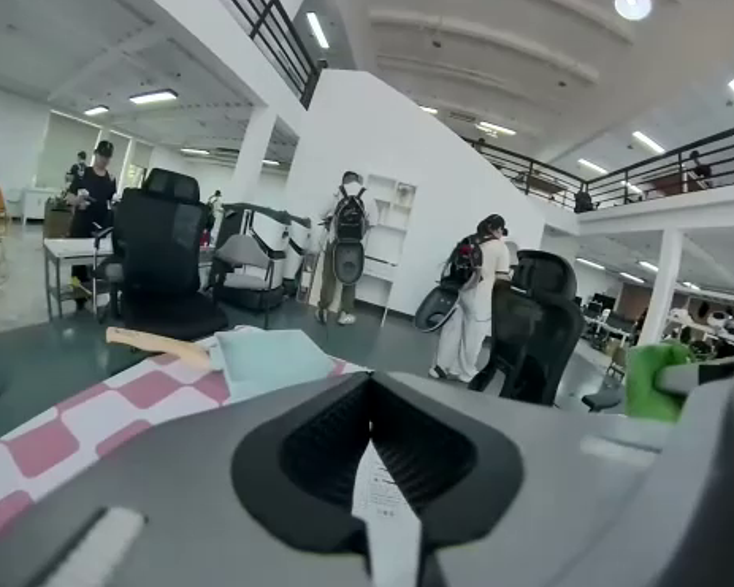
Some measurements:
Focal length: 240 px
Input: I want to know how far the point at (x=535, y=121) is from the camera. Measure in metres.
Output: Roughly 4.48 m.
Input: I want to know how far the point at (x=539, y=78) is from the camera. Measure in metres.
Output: Roughly 3.34 m.
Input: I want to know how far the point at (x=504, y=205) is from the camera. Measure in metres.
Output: Roughly 2.92 m.
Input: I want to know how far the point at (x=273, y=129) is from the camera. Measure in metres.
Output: Roughly 3.04 m.
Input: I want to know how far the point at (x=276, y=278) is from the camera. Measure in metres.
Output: Roughly 2.55 m.
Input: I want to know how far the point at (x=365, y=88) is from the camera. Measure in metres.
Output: Roughly 2.82 m.
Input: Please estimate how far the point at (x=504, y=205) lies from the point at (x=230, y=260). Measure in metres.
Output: 3.36 m or so.
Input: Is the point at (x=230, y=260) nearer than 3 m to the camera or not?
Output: Yes
